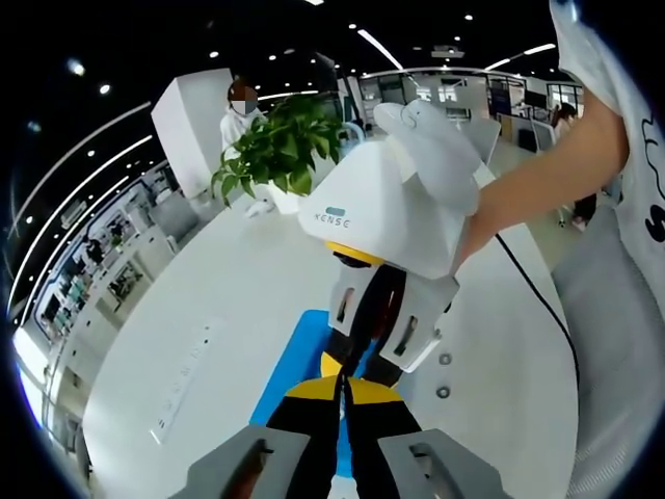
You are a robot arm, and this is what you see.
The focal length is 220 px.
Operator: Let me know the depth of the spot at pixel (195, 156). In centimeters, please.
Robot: 186.7
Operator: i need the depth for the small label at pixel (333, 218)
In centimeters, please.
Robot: 10.3
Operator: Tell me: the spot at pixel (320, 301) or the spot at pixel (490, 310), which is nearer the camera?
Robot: spot at pixel (490, 310)
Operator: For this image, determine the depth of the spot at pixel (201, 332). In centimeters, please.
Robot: 36.8
